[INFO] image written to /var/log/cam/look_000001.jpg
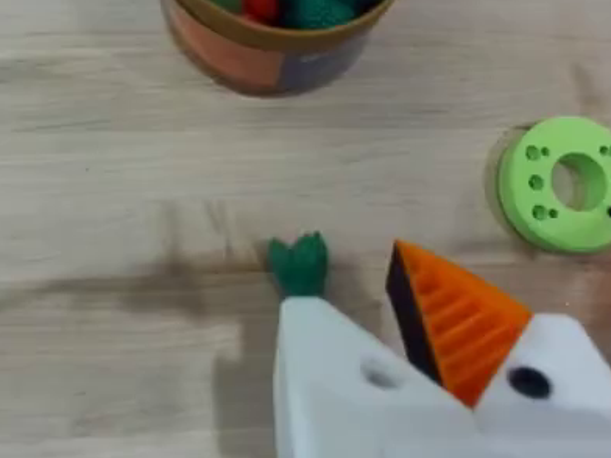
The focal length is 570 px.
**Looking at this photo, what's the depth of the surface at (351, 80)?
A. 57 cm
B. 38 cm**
B

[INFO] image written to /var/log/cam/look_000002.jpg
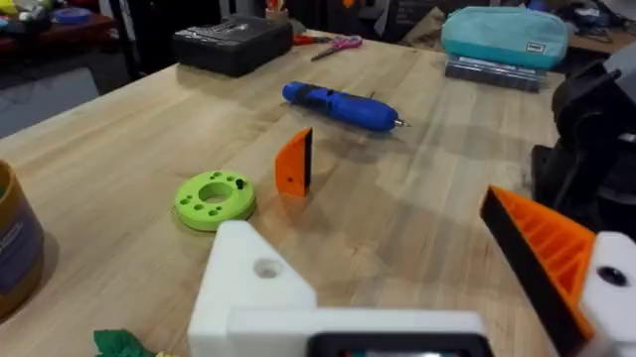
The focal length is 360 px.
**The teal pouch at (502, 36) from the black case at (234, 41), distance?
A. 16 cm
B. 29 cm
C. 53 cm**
C

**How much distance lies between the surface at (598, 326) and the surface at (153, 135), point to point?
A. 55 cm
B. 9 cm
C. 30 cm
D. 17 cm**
A

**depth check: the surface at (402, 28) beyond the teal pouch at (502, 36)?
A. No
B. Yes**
B

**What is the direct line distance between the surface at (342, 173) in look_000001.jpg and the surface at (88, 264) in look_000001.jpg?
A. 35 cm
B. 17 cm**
B

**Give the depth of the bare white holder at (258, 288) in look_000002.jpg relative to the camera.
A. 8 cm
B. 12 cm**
B

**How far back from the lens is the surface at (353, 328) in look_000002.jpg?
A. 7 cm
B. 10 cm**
B

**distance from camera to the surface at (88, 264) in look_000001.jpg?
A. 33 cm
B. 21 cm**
A

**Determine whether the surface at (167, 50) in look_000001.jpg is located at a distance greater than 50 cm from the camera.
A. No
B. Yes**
A

